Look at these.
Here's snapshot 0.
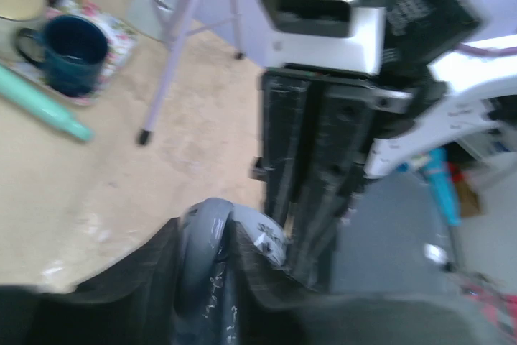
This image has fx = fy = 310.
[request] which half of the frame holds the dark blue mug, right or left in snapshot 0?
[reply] left
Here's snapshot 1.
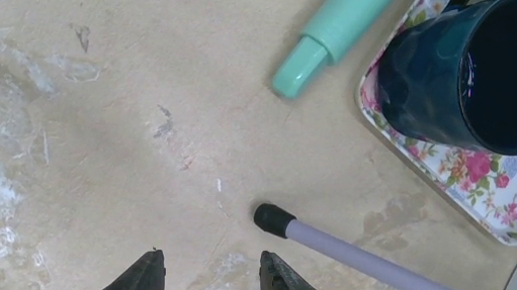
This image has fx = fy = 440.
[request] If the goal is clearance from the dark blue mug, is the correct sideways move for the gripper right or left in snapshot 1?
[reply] left
